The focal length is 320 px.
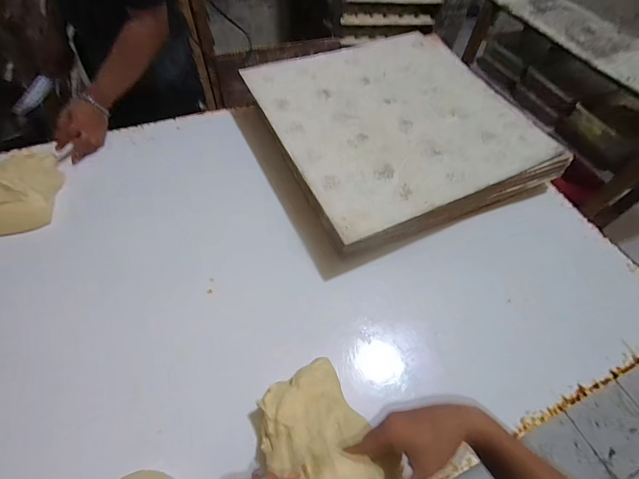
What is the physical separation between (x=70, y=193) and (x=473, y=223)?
93.0 centimetres

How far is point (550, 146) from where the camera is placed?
0.735 metres

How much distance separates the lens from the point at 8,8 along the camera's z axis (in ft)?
3.889

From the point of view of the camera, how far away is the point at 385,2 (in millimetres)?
1555

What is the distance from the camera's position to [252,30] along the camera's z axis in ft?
6.356

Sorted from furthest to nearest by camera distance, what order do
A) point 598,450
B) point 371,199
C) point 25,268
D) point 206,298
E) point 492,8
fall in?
point 492,8, point 598,450, point 206,298, point 25,268, point 371,199

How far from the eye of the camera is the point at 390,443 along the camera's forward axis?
32.5 centimetres

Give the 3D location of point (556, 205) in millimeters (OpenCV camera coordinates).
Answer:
(576, -82, 777)

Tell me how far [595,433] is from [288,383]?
1394mm

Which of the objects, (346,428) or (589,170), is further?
(589,170)

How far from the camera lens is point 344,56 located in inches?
34.95

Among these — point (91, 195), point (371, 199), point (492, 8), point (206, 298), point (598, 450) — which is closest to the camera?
point (371, 199)

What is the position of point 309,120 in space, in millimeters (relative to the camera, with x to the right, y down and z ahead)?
(-23, -274, 737)

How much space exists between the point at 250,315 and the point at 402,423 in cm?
65.4

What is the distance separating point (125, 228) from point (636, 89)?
1.700 metres

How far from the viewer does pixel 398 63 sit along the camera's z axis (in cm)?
88.6

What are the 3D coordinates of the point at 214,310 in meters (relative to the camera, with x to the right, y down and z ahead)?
(-0.298, 0.201, 0.907)

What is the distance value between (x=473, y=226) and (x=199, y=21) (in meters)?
1.395

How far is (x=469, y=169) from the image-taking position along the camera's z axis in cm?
67.8

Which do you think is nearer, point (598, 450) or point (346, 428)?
point (346, 428)

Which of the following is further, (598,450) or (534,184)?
(598,450)

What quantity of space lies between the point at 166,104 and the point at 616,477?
1.976 m

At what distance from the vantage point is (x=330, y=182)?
648mm
